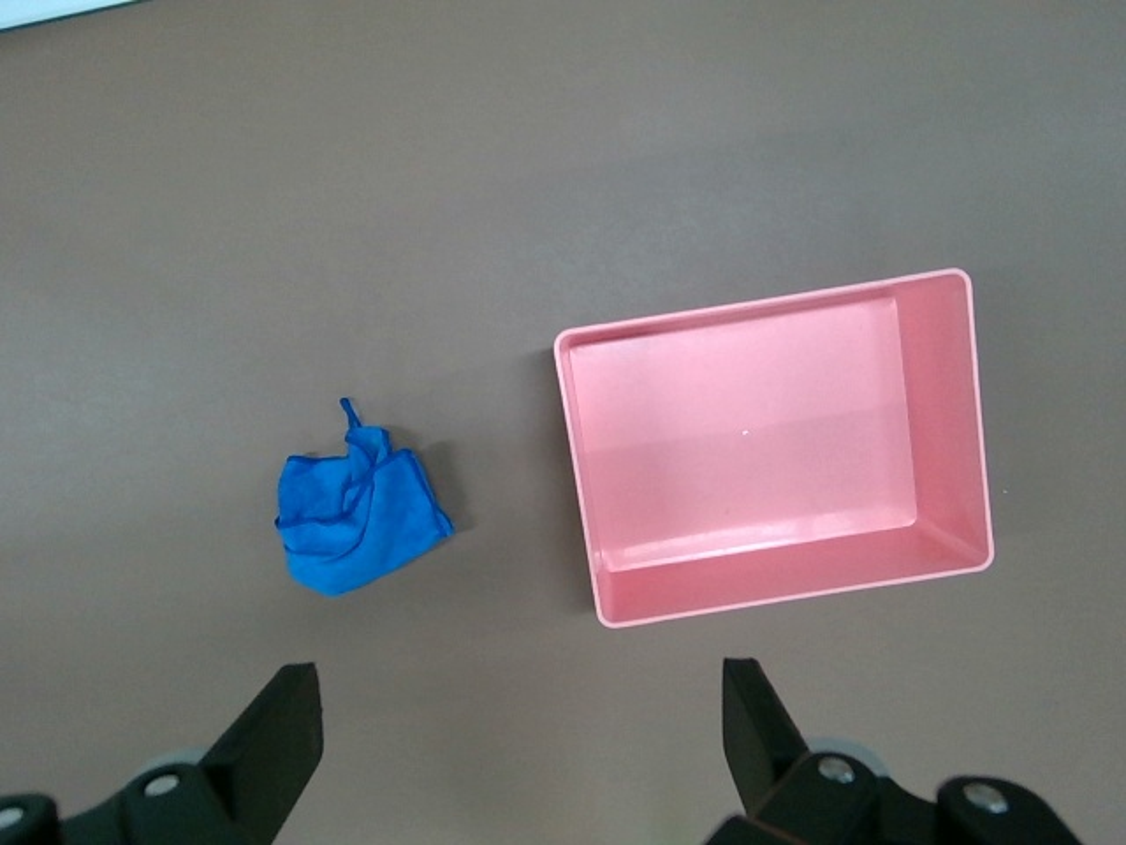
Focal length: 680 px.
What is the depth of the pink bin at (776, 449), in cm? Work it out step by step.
Real span ~ 33.8 cm
Edges: (577, 481), (980, 417)
Span in pixels = sqrt((980 - 577)**2 + (481 - 417)**2) = 408 px
Distance from the camera = focal length * real span / span in pixels = 680 * 33.8 / 408 = 56.3 cm
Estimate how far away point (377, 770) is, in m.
0.672
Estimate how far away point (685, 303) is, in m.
0.608
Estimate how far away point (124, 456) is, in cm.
63.4
